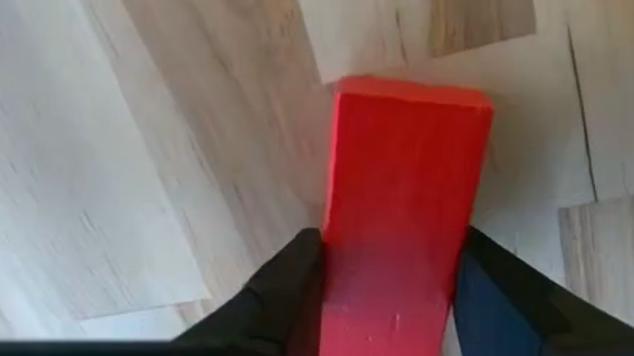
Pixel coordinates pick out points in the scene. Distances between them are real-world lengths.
The distance of the spot at (584, 117) from the spot at (19, 190) is about 13.2 cm.
Comparing how far the spot at (575, 327) and the spot at (518, 10) are from the camera, the nearer is the spot at (575, 327).
The range from the camera to the spot at (378, 286) is 9.8 cm.
Weighing the spot at (19, 190) against the spot at (584, 117) for camera distance, the nearer is the spot at (584, 117).
The spot at (443, 319) is at a depth of 9.9 cm.
